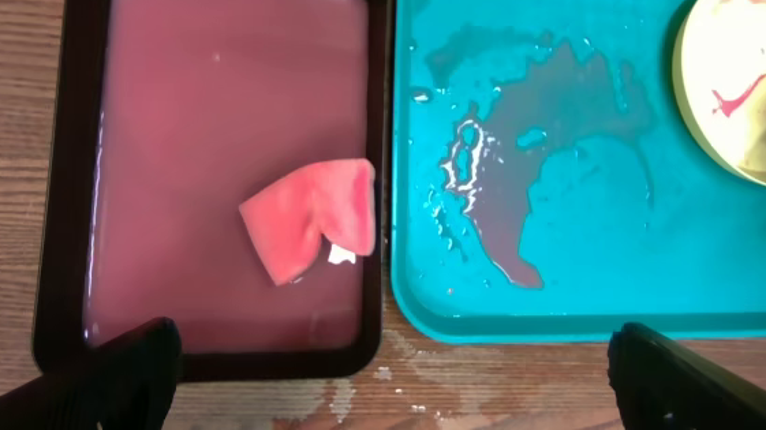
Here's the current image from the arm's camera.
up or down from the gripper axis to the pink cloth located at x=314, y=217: down
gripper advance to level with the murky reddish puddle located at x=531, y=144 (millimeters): 243
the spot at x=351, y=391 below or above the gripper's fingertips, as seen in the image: below
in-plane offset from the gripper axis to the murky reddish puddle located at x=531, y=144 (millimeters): 102 to the right, 46 down
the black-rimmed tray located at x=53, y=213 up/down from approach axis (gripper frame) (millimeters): 51 down
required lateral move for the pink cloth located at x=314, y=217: left
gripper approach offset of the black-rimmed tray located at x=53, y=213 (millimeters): 144
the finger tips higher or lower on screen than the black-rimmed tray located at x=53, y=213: lower
